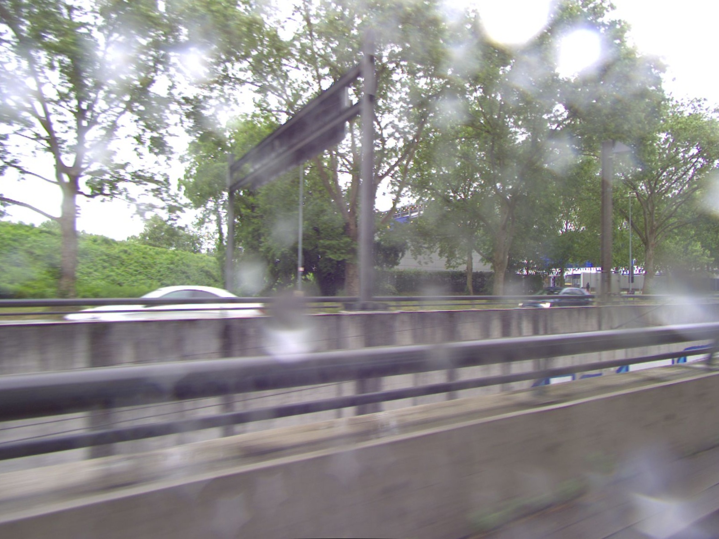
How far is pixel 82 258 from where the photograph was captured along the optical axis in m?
36.7

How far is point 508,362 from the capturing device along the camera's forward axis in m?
14.1

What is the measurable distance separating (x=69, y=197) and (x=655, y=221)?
5042 centimetres

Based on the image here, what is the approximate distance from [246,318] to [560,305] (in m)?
11.1

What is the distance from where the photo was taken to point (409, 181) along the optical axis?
39.7 m

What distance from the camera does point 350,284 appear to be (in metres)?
27.1

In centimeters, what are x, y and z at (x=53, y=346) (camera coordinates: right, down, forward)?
(-547, 132, 776)

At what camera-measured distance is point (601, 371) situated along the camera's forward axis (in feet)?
54.9

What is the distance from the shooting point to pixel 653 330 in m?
18.9

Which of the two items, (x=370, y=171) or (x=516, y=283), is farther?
(x=516, y=283)

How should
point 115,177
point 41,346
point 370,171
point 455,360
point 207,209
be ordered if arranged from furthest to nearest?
point 207,209
point 115,177
point 455,360
point 370,171
point 41,346

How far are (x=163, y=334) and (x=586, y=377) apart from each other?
14.6 meters

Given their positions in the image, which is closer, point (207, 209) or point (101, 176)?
point (101, 176)

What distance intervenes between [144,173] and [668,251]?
69.5 m

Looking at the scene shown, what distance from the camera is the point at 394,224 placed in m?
35.9

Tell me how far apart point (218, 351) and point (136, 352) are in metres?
1.57

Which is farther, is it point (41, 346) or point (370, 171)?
point (370, 171)

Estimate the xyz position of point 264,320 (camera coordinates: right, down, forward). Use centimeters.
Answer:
(-213, 110, 981)

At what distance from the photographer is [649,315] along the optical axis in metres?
18.7

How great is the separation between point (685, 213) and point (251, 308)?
189ft

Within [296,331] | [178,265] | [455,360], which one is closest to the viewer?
[296,331]

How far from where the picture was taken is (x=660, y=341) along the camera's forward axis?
19.2 metres

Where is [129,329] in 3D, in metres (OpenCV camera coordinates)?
(-4.44, 1.11, 8.40)
